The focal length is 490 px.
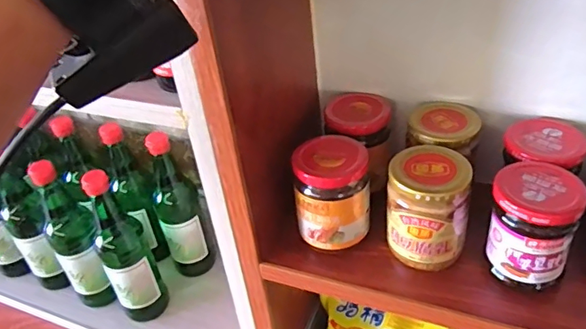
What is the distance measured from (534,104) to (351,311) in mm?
315

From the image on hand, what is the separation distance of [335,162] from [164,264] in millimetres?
504

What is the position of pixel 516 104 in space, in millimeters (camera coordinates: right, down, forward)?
(208, -56, 451)

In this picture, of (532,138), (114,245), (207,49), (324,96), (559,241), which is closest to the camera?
(207,49)

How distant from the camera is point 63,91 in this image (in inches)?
9.23

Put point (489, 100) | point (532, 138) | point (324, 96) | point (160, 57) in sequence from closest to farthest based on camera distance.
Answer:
1. point (160, 57)
2. point (532, 138)
3. point (489, 100)
4. point (324, 96)

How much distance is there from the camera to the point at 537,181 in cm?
37.4

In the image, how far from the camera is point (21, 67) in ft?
0.633

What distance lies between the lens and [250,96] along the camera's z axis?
380 mm

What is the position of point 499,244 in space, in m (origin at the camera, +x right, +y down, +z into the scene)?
(0.164, 0.064, 0.389)

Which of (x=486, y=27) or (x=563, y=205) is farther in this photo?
(x=486, y=27)

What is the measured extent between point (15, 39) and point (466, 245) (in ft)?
1.245

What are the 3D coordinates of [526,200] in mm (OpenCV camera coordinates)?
(173, 27, 361)

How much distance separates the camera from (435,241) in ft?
1.301

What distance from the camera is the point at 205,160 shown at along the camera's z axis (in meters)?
0.396

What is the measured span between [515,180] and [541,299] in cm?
11.1

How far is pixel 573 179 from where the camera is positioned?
0.367 metres

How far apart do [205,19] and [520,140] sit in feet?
0.929

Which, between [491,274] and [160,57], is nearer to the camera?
[160,57]

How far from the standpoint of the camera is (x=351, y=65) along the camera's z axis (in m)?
0.499

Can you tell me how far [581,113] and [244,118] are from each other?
0.299 metres

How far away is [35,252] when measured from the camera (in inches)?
29.47

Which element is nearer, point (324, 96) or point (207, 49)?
point (207, 49)
